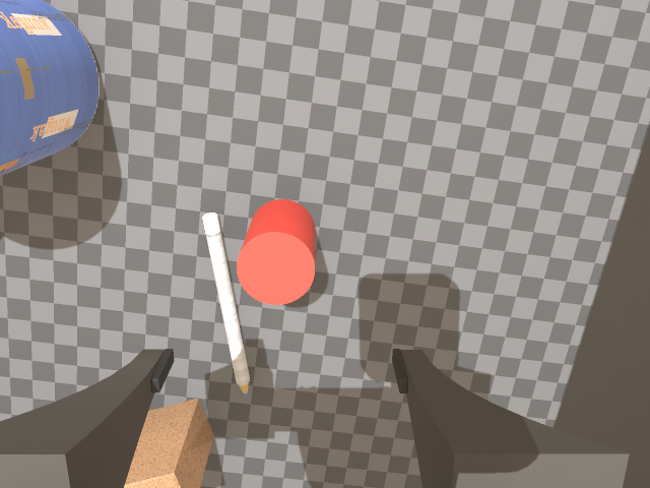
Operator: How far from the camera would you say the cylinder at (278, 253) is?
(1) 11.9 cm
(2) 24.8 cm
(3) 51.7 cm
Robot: 2
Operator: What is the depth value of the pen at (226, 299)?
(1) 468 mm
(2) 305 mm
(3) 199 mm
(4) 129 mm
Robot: 2
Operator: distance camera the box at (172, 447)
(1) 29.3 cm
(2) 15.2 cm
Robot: 1
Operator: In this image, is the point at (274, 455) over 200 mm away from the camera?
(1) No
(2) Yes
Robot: 2
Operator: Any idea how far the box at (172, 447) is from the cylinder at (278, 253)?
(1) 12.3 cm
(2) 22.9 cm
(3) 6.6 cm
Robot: 1
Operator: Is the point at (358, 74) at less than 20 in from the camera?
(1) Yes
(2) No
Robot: 1
